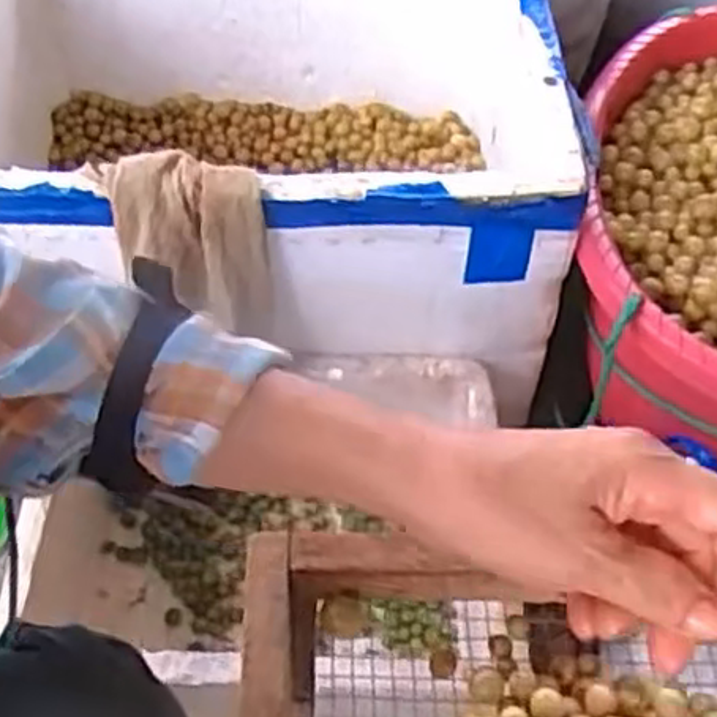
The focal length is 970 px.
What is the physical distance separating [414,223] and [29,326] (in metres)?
0.357

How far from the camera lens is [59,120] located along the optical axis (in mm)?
976

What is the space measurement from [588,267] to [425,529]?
0.388 meters

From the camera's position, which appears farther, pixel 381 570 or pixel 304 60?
pixel 304 60

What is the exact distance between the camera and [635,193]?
750 millimetres

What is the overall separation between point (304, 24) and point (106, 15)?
0.197 metres

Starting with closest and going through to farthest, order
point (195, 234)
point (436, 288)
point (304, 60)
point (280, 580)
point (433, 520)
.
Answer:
point (433, 520) → point (280, 580) → point (195, 234) → point (436, 288) → point (304, 60)

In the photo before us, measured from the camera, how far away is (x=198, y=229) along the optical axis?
646 mm

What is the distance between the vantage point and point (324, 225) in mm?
657

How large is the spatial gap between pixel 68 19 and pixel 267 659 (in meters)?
0.700

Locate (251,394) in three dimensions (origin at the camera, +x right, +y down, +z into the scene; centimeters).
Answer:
(-3.9, 1.2, 35.7)

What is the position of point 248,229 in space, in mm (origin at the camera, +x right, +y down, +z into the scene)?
(-75, -88, 651)

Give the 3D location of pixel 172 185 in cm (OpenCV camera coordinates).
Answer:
(-12.4, -11.6, 63.3)

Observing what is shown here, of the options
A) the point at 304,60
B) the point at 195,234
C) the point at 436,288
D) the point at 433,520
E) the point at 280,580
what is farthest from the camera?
the point at 304,60

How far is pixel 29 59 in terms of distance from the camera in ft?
3.072

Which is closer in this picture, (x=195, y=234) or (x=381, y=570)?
(x=381, y=570)

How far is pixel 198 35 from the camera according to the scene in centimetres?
93.3

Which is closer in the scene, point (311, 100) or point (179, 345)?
point (179, 345)

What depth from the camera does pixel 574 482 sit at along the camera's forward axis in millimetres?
339

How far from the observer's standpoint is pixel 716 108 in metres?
0.786

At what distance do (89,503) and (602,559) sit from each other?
1.973 ft

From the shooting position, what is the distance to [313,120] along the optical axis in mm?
994

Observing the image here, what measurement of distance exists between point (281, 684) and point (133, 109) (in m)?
0.702
